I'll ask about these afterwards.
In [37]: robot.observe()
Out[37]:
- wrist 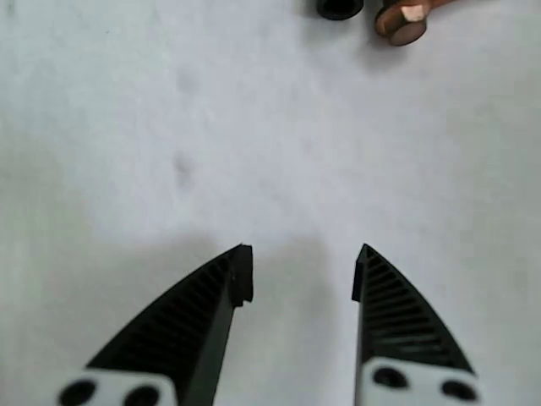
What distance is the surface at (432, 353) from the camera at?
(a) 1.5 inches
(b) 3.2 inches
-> b
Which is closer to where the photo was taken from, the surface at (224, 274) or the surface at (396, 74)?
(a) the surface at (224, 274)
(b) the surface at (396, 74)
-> a
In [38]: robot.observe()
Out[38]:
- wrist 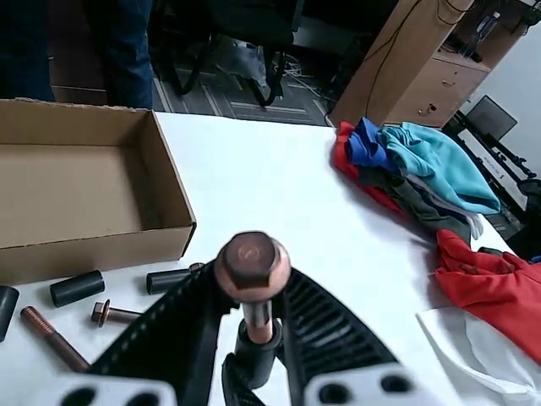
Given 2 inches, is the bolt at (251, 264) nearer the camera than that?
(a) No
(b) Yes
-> a
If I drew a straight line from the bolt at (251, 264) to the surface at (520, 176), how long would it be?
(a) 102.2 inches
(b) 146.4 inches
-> a
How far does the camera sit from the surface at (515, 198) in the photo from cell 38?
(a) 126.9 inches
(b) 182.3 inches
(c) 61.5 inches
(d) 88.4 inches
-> d
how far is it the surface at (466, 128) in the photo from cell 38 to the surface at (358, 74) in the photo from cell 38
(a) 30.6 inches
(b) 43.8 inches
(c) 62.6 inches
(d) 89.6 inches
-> a
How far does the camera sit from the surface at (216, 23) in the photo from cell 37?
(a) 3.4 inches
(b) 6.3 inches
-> b
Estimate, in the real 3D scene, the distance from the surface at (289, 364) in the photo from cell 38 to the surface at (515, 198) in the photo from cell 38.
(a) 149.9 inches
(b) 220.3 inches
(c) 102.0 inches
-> c
